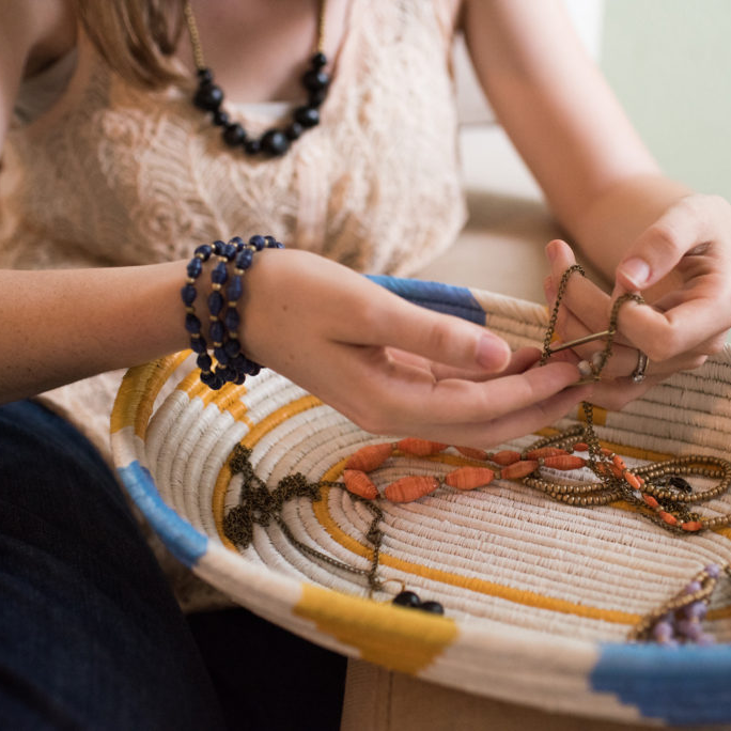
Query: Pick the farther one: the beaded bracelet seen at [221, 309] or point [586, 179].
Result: Point [586, 179].
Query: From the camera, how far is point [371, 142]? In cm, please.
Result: 72 cm.
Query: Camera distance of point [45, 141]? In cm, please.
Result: 70 cm.
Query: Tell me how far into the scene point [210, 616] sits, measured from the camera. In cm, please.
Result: 69 cm.
